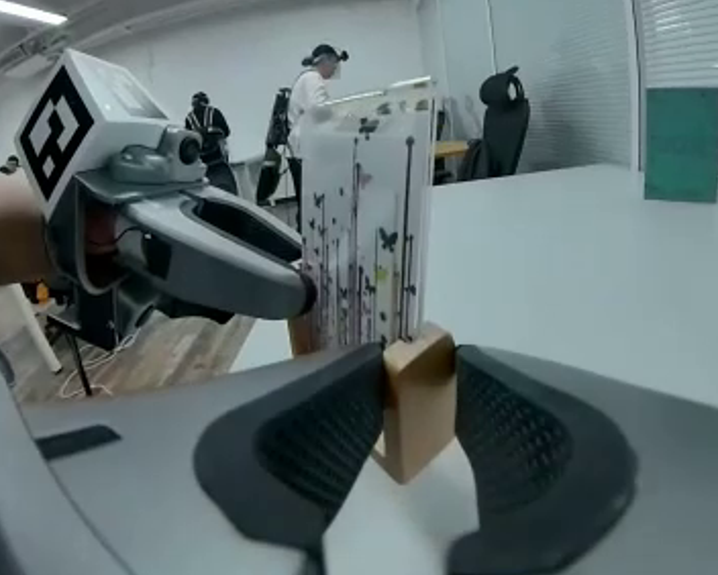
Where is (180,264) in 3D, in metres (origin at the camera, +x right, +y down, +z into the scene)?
(-0.086, -0.008, 0.144)

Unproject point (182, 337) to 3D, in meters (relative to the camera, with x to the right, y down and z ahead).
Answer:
(-1.078, 0.341, 1.887)

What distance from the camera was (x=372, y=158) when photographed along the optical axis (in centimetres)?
10.7

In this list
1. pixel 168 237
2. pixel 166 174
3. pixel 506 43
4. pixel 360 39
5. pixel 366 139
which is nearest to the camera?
pixel 366 139

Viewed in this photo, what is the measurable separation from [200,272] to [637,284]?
456 millimetres

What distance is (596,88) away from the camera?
2.495ft

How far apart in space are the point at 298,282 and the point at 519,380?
10.3 centimetres

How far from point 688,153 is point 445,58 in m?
2.816

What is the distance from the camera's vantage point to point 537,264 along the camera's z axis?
1.368 feet

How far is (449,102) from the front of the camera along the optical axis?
2617 millimetres

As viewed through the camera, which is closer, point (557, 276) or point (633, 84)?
point (557, 276)

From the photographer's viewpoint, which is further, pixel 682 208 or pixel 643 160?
pixel 643 160

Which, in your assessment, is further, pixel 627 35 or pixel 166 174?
pixel 627 35

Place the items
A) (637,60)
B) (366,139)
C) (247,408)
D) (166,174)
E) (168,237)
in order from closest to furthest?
1. (247,408)
2. (366,139)
3. (168,237)
4. (166,174)
5. (637,60)

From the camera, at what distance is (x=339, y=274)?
0.136 meters

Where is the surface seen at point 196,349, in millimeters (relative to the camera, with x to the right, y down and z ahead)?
(-913, 377, 1757)

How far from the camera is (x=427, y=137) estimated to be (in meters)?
0.091

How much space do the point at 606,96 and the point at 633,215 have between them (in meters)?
0.693

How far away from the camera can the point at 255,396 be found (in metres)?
0.086

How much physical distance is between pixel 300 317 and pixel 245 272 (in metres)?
0.033

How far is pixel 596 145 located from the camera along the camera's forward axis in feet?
2.880

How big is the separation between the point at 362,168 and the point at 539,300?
12.99 inches

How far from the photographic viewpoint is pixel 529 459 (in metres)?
0.077
